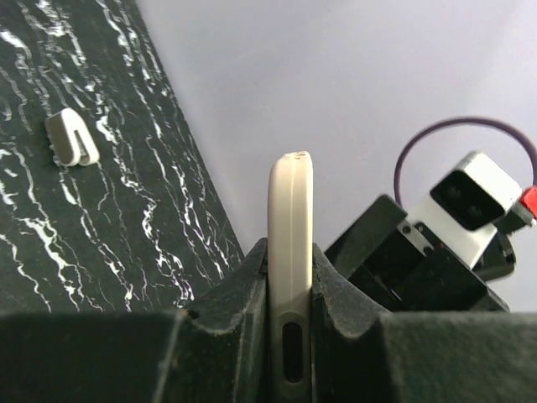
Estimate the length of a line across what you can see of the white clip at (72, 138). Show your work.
Physical size ~ 4.1 cm
Edge pixels: (54, 147), (88, 131)
Size in pixels = sqrt((88 - 54)**2 + (147 - 131)**2) = 38 px
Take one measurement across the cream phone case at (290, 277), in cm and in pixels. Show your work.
Physical size ~ 1.2 cm
Edge pixels: (268, 277), (312, 277)
Size in pixels = 312 - 268 = 44 px
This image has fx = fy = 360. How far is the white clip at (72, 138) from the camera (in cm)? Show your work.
Distance = focal length * physical size / size in pixels = 360 * 4.1 / 38 = 38.8 cm
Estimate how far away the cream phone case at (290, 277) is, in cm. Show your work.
Distance = focal length * physical size / size in pixels = 360 * 1.2 / 44 = 9.8 cm
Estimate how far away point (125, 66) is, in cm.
59.5
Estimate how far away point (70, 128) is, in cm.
41.6
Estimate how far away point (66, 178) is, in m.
0.42
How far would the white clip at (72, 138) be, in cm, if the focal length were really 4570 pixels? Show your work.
Distance = focal length * physical size / size in pixels = 4570 * 4.1 / 38 = 493.1 cm
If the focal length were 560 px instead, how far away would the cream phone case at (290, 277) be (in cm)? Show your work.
Distance = focal length * physical size / size in pixels = 560 * 1.2 / 44 = 15.3 cm
